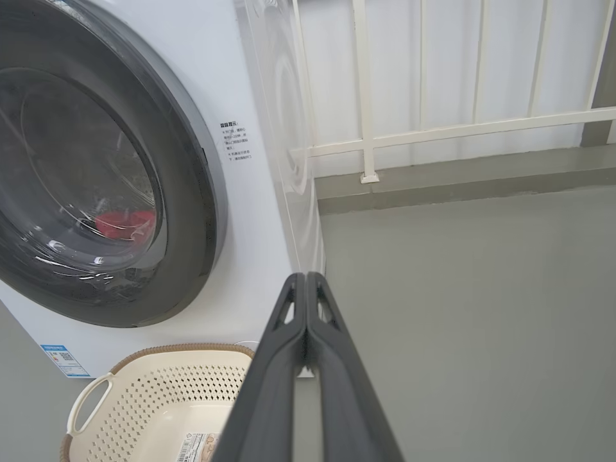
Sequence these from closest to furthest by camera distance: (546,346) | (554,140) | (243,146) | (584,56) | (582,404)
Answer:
(243,146), (582,404), (546,346), (584,56), (554,140)

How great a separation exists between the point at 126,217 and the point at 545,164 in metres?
1.425

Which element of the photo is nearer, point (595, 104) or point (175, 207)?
point (175, 207)

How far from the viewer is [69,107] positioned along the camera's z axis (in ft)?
1.534

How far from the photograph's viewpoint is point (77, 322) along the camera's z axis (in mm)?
600

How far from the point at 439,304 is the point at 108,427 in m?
0.724

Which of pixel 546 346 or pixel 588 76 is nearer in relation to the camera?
pixel 546 346

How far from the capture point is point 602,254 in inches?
32.29

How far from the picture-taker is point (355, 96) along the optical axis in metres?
1.239

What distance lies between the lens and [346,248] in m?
1.065

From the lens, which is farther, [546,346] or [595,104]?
[595,104]

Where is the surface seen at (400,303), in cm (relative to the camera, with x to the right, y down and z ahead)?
(22.8, 18.2, 80.0)

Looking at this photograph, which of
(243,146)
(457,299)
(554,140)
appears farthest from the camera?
(554,140)

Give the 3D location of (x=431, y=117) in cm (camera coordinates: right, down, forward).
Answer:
(48.7, -45.2, 127.5)

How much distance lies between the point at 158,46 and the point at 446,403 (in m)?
0.692

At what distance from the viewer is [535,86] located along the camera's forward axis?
3.711 ft

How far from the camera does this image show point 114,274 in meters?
0.509

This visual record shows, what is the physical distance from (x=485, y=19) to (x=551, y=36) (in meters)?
0.243

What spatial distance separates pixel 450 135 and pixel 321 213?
1.945 feet

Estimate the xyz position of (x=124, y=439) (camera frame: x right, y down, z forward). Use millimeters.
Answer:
(-333, 377, 547)

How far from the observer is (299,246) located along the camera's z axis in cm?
53.4

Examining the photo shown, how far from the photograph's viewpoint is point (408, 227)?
1.117m

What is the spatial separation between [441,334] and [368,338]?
0.156m
